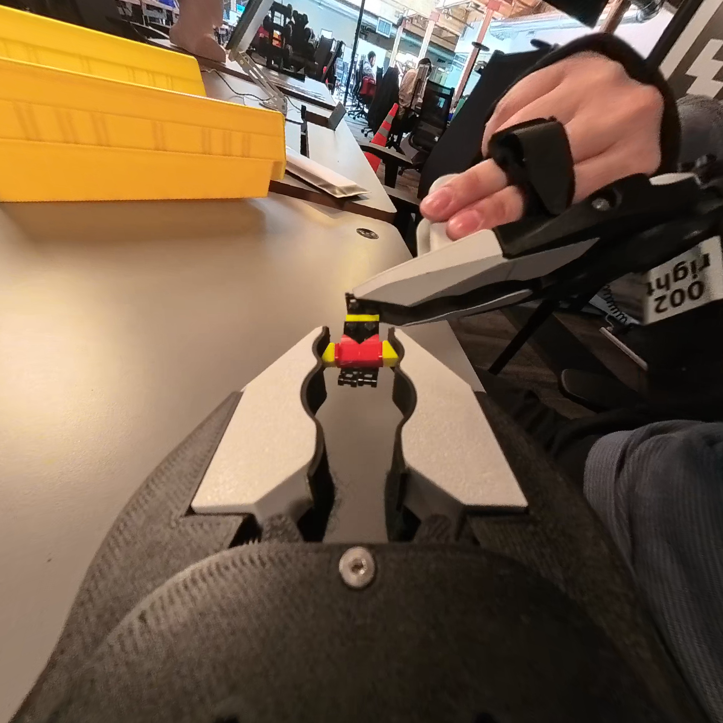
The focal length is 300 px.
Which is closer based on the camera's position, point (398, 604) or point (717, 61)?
point (398, 604)

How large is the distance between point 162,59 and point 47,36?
116 millimetres

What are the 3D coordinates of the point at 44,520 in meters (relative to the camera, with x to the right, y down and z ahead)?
(-0.129, 0.065, 0.124)

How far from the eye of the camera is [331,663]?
41mm

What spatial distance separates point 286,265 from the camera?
327mm

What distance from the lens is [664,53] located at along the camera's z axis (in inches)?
18.84

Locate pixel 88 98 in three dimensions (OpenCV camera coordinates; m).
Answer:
(-0.224, -0.216, 0.249)

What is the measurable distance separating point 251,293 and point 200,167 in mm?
192

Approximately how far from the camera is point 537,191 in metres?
0.115

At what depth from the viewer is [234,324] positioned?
0.781ft

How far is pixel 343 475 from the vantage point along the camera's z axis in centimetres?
17.5

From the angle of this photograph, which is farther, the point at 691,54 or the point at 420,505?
the point at 691,54

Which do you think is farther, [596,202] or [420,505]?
[596,202]

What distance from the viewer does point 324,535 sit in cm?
15.0

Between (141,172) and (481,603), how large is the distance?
42.7 centimetres

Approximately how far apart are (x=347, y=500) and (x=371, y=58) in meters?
6.618

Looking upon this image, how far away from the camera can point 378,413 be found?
8.50 inches

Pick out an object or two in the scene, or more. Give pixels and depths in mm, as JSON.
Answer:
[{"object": "flat packet", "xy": [325, 179], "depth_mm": 517}, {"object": "beige table", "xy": [116, 312], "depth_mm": 212}, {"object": "orange cone", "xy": [385, 132], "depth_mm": 3149}, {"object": "small lego build", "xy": [359, 352], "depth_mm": 122}]
